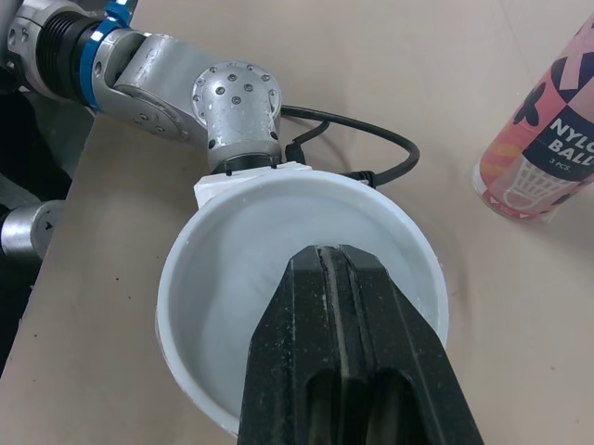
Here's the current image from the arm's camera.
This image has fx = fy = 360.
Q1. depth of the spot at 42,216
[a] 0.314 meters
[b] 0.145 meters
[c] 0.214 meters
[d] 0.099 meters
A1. a

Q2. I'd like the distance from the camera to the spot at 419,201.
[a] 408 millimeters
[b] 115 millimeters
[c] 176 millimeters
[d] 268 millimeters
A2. d

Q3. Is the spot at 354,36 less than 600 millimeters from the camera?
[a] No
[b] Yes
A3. b

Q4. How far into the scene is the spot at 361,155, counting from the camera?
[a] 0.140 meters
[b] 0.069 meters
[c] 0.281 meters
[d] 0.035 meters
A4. c

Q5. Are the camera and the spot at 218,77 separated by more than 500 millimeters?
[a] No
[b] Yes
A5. a

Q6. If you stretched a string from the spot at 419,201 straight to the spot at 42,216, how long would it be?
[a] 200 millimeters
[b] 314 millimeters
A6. b

